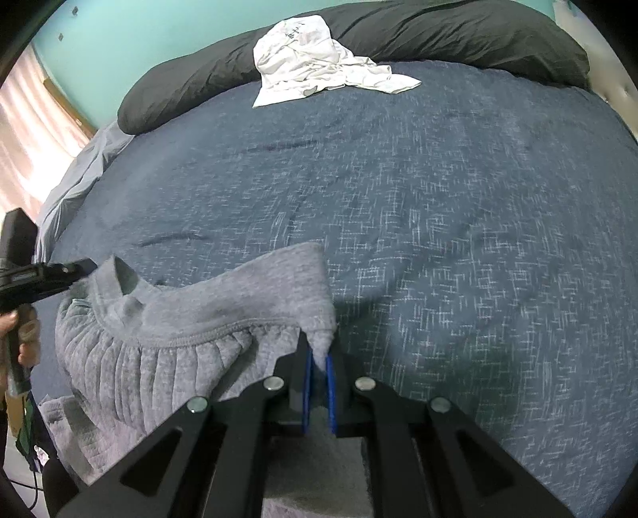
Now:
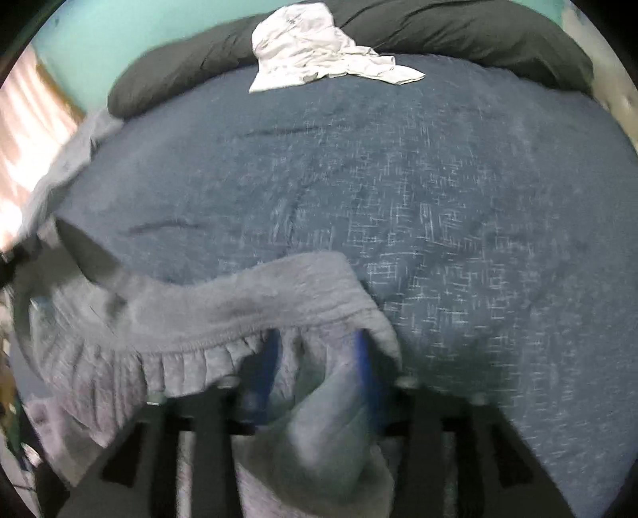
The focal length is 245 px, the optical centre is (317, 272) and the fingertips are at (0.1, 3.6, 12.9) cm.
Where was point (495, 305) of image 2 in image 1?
[482, 305]
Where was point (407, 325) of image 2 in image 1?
[394, 325]
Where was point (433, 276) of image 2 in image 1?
[420, 278]
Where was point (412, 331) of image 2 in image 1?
[398, 331]
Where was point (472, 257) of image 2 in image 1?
[460, 259]
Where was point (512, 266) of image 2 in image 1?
[501, 266]
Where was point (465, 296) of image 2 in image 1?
[452, 296]
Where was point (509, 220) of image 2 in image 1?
[498, 221]
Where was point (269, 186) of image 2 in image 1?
[270, 199]
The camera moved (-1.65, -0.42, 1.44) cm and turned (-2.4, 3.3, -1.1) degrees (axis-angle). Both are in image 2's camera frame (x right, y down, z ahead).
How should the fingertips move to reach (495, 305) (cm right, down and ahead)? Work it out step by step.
Match in image 1: (482, 305)
Lens distortion: too large to triangulate
Depth ≈ 13.8 cm
Right of the camera ≈ 12.6 cm
Down from the camera ≈ 2.3 cm
Offset = (right, down, depth) − fingertips = (12.6, 2.3, 13.8) − (0.1, 3.6, 12.9) = (12.5, -1.3, 0.9) cm
Between the fingers? no
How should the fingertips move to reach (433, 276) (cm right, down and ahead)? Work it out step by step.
Match in image 1: (420, 278)
Lens distortion: too large to triangulate
Depth ≈ 16.0 cm
Right of the camera ≈ 8.2 cm
Down from the camera ≈ 0.3 cm
Offset = (right, down, depth) − fingertips = (8.2, 0.3, 16.0) − (0.1, 3.6, 12.9) = (8.1, -3.3, 3.1) cm
Between the fingers? no
